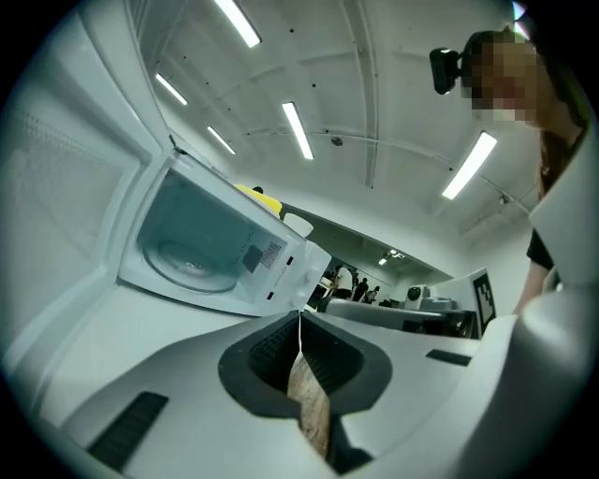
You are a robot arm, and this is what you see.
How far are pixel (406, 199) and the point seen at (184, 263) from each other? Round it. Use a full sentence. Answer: The vector from pixel (406, 199) to the point seen at (184, 263) has a length of 397 cm.
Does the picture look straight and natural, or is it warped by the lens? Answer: It is strongly warped by a fisheye-style lens, with dark, rounded corners.
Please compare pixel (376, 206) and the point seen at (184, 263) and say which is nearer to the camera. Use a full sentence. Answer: Of the two, pixel (376, 206) and the point seen at (184, 263), the one nearest the camera is the point seen at (184, 263).
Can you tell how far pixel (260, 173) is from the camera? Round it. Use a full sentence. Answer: The distance between the camera and pixel (260, 173) comes out to 438 cm.
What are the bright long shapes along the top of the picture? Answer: They are long, bright ceiling lights.
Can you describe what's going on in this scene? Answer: A wide-angle camera looks past a grey and black gripper toward an open white microwave in a large indoor room. A person whose face is pixelated is at the upper right, and more people are visible in the background. Long lights run across the white ceiling.
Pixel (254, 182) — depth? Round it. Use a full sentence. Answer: Seen from the camera, pixel (254, 182) lies at a depth of 442 cm.
